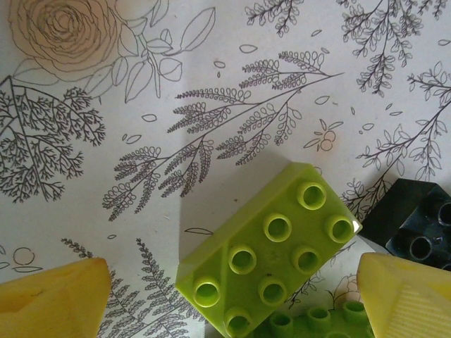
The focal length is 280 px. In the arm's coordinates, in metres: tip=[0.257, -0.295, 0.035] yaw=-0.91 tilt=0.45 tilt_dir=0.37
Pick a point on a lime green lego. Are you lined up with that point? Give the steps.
Lime green lego: at (271, 253)
Spot straight below the gripper: (233, 269)
Error right in the picture ≈ 0.014 m
Error up in the picture ≈ 0.005 m
Picture right, in the arm's axes = (cos(yaw), sin(yaw)) = (cos(-0.91), sin(-0.91)) = (0.614, -0.790)
Picture up, in the arm's axes = (-sin(yaw), cos(yaw)) = (0.790, 0.614)
Move = error right × picture right + error up × picture up = 0.014 × (0.614, -0.790) + 0.005 × (0.790, 0.614) = (0.013, -0.008) m
Target = tip + move = (0.257, -0.295) + (0.013, -0.008) = (0.270, -0.303) m
Distance to move = √(0.013² + (-0.008)²) = 0.015 m
Lined up (within 0.02 m)? 0.015 < 0.02, so yes
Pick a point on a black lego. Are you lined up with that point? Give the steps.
Black lego: at (415, 225)
Spot straight below the gripper: (233, 269)
Error right in the picture ≈ 0.069 m
Error up in the picture ≈ 0.011 m
Picture right, in the arm's axes = (cos(yaw), sin(yaw)) = (cos(-0.91), sin(-0.91)) = (0.614, -0.790)
Picture up, in the arm's axes = (-sin(yaw), cos(yaw)) = (0.790, 0.614)
Move = error right × picture right + error up × picture up = 0.069 × (0.614, -0.790) + 0.011 × (0.790, 0.614) = (0.051, -0.048) m
Target = tip + move = (0.257, -0.295) + (0.051, -0.048) = (0.308, -0.343) m
Distance to move = √(0.051² + (-0.048)²) = 0.070 m
Lined up (within 0.02 m)? 0.070 ≥ 0.02, so no
